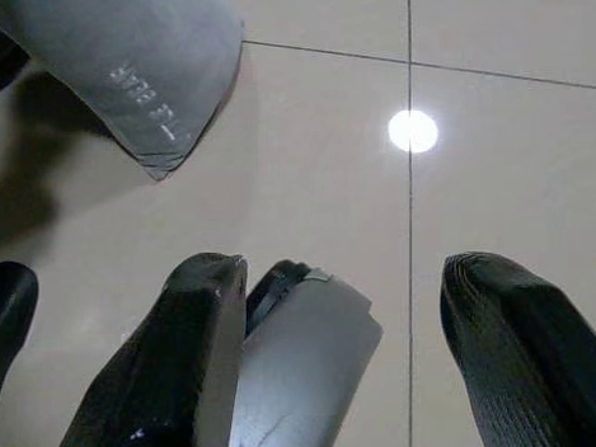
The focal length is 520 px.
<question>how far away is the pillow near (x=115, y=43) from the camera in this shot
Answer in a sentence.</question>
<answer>Looking through the camera, the pillow near (x=115, y=43) is about 0.498m away.</answer>
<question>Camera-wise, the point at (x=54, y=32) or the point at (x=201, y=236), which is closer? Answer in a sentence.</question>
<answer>Looking at the point at (x=54, y=32) and the point at (x=201, y=236), what sits nearer the lens is the point at (x=54, y=32).</answer>
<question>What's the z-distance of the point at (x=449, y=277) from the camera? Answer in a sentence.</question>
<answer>The point at (x=449, y=277) sits 0.101m from the camera.</answer>
